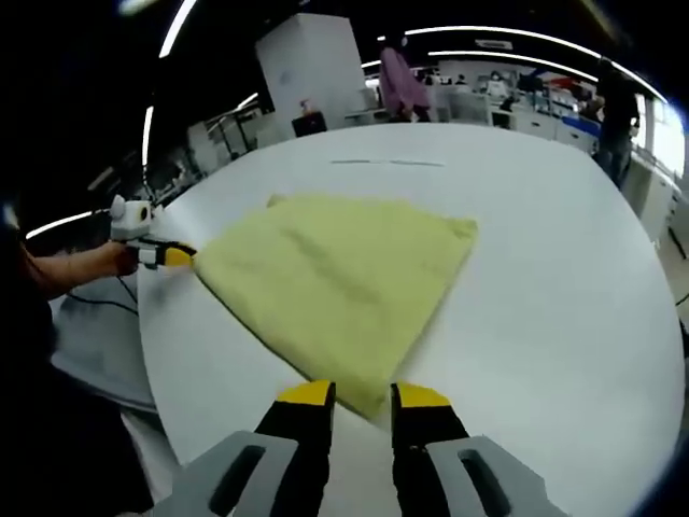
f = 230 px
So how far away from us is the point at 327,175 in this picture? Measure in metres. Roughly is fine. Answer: ~0.47 m.
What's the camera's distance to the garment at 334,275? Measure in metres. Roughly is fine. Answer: ~0.21 m.
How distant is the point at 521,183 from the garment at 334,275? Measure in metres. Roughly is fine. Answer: ~0.35 m.
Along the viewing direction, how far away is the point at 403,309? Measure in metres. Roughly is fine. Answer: ~0.17 m.
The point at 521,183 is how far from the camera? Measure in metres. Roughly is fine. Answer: ~0.29 m.
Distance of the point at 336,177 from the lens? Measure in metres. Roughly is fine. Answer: ~0.44 m.
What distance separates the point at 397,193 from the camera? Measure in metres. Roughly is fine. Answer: ~0.33 m.
